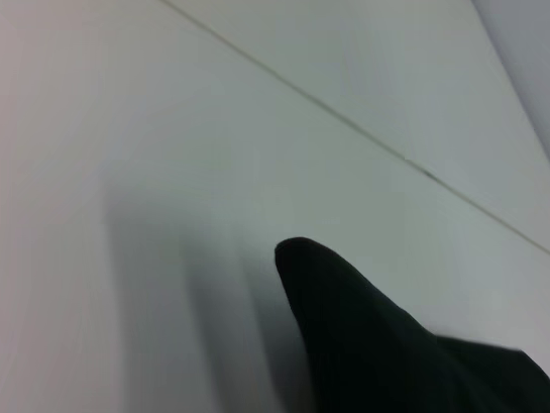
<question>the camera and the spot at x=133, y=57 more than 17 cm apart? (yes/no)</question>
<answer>yes</answer>
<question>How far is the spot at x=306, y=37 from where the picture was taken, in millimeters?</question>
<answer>approximately 407 mm</answer>
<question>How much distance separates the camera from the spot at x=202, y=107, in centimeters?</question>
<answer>approximately 27.5 cm</answer>
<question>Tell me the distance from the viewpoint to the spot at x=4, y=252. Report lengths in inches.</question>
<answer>approximately 6.6 in</answer>
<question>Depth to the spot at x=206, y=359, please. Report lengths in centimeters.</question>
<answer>approximately 20.6 cm</answer>
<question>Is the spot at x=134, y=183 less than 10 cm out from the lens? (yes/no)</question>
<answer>no</answer>
